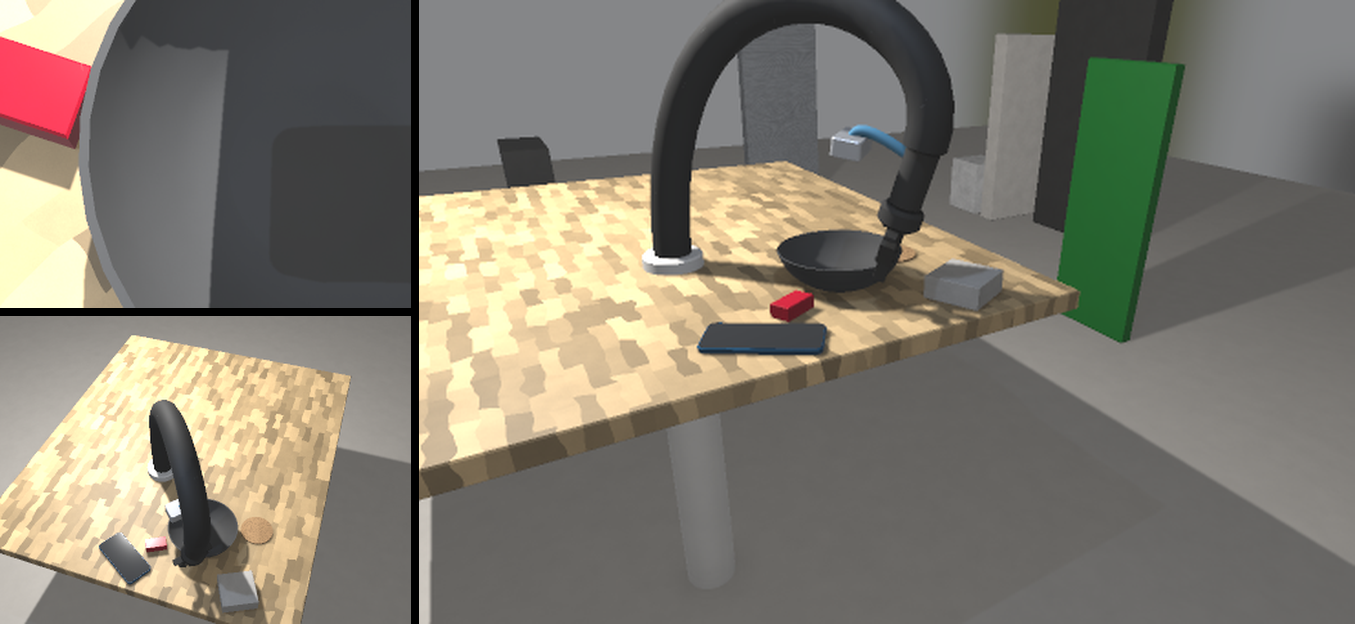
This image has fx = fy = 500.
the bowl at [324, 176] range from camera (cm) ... 20
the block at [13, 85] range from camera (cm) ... 18
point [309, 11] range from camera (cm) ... 20
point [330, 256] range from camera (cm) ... 20
